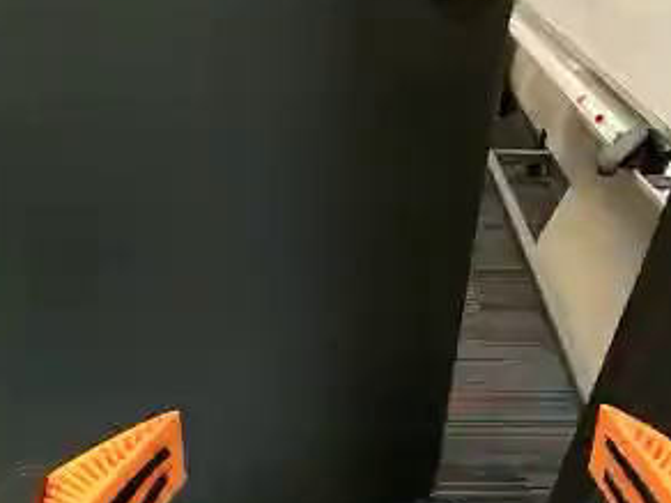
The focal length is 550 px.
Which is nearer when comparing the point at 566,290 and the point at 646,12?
the point at 646,12

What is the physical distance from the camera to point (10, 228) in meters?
0.55

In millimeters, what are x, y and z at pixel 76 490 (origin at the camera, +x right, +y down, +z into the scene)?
(-64, 59, 136)

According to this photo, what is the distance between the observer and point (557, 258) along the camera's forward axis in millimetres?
1682

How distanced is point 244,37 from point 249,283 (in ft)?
0.91

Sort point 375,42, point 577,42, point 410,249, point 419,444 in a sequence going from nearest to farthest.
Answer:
point 375,42 < point 410,249 < point 419,444 < point 577,42

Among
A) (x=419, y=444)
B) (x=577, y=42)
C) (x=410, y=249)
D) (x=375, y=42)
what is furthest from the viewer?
(x=577, y=42)

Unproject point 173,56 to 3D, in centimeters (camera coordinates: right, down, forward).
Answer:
(-14.3, -17.2, 51.9)

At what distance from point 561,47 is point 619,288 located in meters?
0.69

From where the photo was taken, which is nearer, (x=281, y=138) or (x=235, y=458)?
(x=281, y=138)

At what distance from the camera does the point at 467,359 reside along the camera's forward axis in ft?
4.86

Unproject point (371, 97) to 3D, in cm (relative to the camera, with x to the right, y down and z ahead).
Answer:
(4.0, -16.3, 60.3)

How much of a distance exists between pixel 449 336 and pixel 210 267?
1.338 feet

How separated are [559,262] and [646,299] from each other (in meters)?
1.37

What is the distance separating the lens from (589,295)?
1.43 meters

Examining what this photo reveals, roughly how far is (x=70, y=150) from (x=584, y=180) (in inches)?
58.27

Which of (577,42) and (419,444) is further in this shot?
(577,42)

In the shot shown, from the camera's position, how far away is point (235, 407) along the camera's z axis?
0.78 m

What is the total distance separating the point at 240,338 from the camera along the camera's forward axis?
0.71 m

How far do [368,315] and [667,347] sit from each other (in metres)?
0.46

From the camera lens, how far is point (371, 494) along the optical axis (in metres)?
1.02

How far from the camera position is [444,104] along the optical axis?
25.15 inches

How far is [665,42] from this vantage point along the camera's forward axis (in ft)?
3.24
